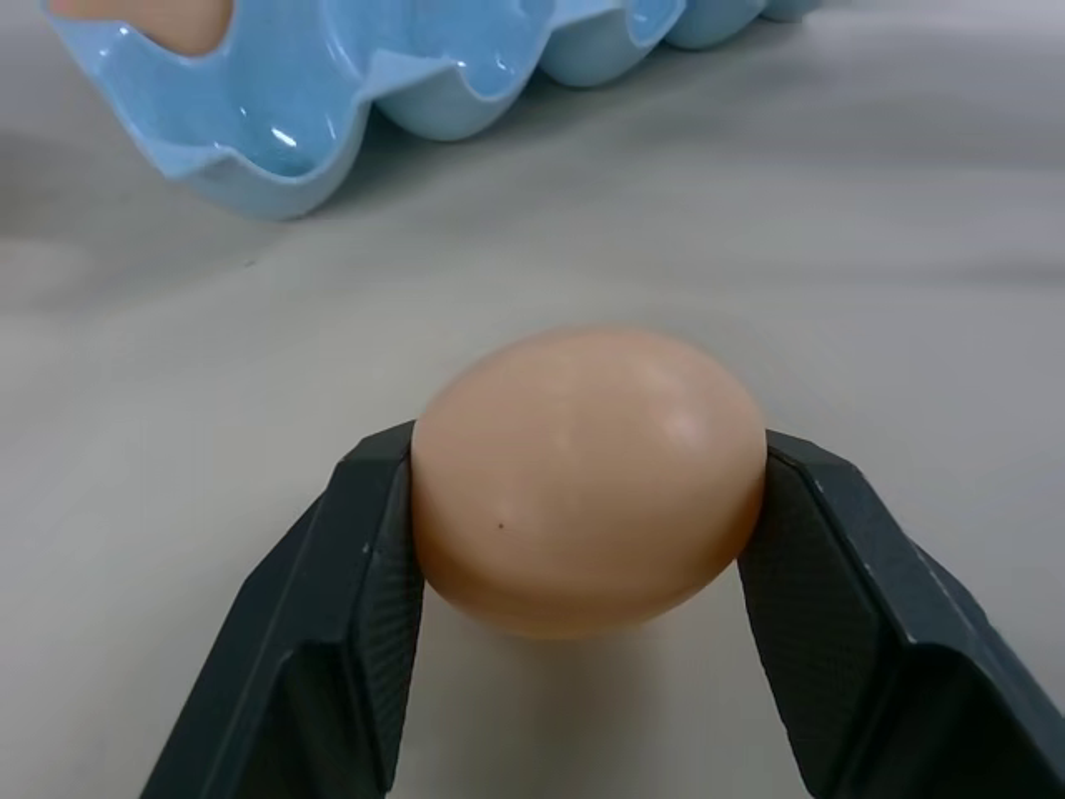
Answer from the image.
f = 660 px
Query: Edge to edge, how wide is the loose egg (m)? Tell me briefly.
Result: About 0.043 m, judging by the image.
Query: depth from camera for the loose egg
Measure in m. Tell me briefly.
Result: Close to 0.074 m.
